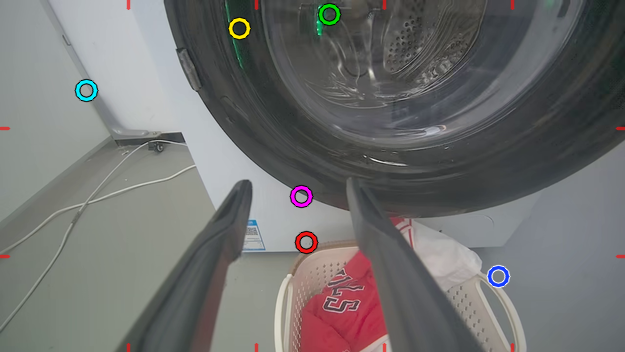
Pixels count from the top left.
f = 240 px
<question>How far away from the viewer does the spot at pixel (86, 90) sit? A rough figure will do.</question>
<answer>It's about 91 centimeters away.</answer>
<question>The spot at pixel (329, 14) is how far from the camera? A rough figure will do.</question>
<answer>Close to 30 centimeters.</answer>
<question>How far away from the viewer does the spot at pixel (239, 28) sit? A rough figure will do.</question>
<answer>Roughly 26 centimeters from the viewpoint.</answer>
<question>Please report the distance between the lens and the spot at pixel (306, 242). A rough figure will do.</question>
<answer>Maybe 52 centimeters.</answer>
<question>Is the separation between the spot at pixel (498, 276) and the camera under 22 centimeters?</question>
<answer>no</answer>
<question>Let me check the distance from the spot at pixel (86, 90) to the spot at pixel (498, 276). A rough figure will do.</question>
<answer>146 centimeters</answer>
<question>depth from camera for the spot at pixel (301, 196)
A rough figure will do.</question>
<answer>About 44 centimeters.</answer>
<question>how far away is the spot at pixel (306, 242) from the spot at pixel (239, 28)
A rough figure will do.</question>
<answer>It's about 41 centimeters.</answer>
